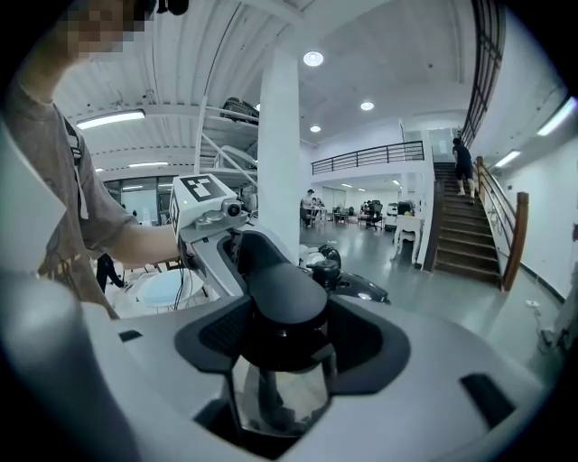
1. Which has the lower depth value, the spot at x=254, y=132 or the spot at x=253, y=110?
The spot at x=253, y=110.
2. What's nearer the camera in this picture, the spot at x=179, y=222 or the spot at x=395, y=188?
The spot at x=179, y=222.
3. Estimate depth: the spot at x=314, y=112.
Roughly 16.3 ft.
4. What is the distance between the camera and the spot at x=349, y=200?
Roughly 23.5 ft.
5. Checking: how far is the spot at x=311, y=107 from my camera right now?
Roughly 15.5 ft.
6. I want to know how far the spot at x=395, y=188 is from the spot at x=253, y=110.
Roughly 23.5 ft.
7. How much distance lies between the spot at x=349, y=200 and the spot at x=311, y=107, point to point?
Roughly 16.5 ft.
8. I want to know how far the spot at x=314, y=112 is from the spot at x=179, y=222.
Roughly 23.7 ft.
